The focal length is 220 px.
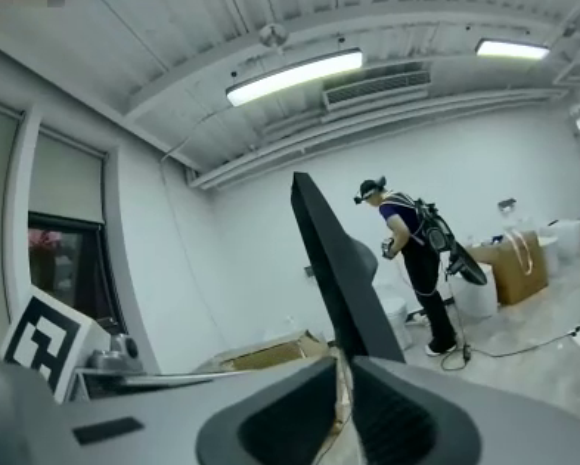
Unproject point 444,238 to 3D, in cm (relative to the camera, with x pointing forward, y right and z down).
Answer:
(128.3, 105.3, 3.2)

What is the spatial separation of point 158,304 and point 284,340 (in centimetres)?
115.5

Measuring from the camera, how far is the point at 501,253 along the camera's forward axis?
4.880 ft

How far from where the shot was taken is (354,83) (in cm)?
204.1

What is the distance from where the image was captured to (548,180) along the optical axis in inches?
74.75

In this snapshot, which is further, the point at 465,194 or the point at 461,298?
the point at 465,194

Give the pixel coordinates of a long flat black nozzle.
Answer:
(331, 262)

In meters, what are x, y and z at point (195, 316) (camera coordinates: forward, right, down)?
(2.069, -0.929, 0.784)

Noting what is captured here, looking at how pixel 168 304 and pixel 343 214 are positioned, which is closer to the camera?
pixel 168 304

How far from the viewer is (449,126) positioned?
2.46 meters

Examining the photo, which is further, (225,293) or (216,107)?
(225,293)

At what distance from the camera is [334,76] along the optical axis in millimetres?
2077

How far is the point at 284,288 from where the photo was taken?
108.58 inches

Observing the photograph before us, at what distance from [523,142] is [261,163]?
3.87 metres

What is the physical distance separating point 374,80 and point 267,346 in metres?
2.62

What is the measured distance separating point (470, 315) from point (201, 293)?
9.217 ft

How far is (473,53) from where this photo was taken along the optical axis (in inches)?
61.85

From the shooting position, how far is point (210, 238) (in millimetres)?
2878
